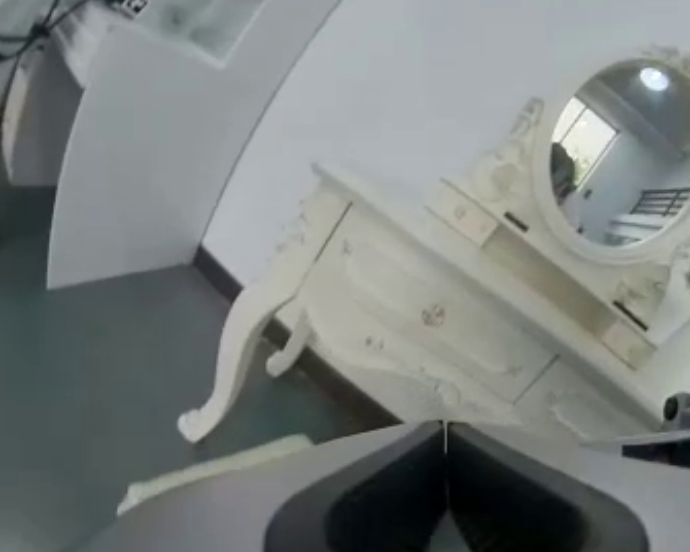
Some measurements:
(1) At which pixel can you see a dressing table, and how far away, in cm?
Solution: (427, 314), 44.1 centimeters
